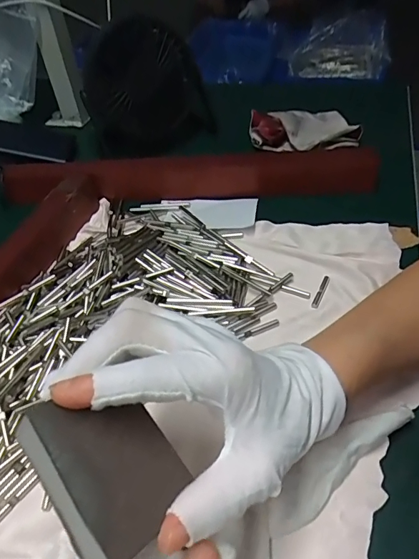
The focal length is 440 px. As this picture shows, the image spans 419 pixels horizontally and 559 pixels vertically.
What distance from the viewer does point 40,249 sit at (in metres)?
0.404

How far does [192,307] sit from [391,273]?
16.8cm

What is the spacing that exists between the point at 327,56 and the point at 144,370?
134.5 cm

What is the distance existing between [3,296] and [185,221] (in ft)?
0.570

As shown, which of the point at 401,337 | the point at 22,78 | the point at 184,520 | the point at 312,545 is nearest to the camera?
the point at 184,520

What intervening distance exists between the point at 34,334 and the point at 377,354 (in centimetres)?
25.5

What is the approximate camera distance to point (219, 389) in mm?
186

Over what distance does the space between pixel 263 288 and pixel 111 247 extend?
14.3 cm

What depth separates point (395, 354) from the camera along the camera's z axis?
0.263 metres

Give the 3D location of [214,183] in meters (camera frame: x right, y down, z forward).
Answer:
(0.006, -0.101, 0.457)

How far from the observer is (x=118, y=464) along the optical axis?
0.590 feet

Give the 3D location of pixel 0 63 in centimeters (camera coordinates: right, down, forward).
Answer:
(-27.0, -27.9, 56.3)

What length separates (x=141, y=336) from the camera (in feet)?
0.646

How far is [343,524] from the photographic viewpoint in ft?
0.805

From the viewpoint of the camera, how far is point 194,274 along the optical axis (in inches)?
14.51

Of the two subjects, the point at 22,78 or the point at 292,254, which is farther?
the point at 22,78

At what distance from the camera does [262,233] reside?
41.4cm

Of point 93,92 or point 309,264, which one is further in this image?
point 93,92

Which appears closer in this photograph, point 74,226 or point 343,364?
point 343,364

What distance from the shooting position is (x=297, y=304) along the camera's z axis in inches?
14.03

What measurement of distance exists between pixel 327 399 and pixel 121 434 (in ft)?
0.359

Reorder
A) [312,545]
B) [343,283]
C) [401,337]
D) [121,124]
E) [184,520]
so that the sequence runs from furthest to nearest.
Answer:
1. [121,124]
2. [343,283]
3. [401,337]
4. [312,545]
5. [184,520]

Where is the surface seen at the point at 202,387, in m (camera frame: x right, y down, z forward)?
(-0.003, 0.045, 0.184)
